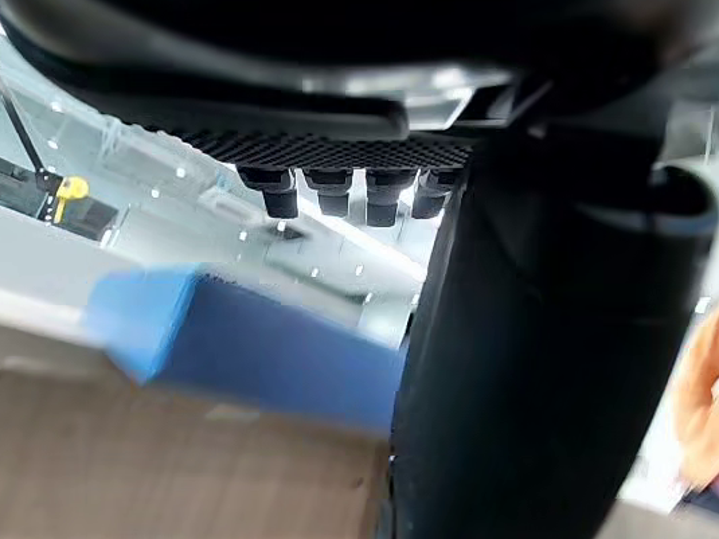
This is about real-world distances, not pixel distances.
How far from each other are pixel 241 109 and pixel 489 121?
1.29 inches

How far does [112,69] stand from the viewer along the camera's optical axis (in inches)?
1.95

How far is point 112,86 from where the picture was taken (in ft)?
0.172

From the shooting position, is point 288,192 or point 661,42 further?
point 288,192

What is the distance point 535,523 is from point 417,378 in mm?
24

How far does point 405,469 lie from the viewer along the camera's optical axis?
0.062 metres

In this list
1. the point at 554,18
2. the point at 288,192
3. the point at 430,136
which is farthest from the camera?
the point at 288,192

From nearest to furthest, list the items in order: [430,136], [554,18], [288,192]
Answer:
[554,18] < [430,136] < [288,192]

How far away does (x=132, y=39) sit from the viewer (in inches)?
1.79

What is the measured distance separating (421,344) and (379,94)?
0.037m

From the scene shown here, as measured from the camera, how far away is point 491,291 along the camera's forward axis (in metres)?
0.053

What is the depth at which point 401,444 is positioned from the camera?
0.064 m

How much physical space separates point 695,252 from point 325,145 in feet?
0.182

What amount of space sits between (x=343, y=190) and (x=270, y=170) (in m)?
0.042

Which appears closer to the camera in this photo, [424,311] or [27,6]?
[27,6]

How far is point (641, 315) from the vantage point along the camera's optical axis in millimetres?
49

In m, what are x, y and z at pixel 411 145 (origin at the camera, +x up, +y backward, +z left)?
(0.022, -0.072, -0.009)

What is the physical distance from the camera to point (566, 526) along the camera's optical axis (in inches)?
2.09

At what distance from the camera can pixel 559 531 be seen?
2.10 inches

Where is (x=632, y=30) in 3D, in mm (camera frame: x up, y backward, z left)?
(24, -41, -28)

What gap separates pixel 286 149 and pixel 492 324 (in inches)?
1.99

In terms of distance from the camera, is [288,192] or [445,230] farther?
[288,192]

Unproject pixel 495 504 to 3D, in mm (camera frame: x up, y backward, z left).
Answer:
(-32, -53, -18)
